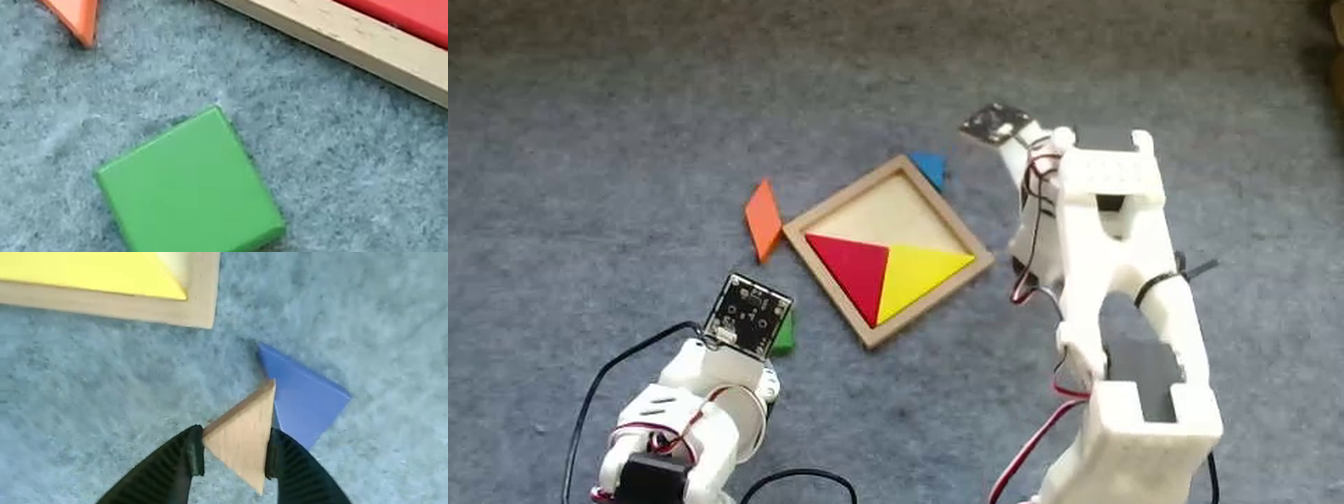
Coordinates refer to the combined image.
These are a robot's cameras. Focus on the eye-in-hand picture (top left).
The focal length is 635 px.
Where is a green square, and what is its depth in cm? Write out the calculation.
Location: (192, 192)
Edges: (122, 236), (253, 168)
Span in the image = sqrt((253 - 122)^2 + (236 - 168)^2) = 148 px
Physical span ≈ 3.5 cm
Depth = focal length * physical span / span in the image = 635 * 3.5 / 148 = 15.0 cm
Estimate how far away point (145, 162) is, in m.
0.155
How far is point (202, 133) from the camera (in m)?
0.155
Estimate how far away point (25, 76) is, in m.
0.178
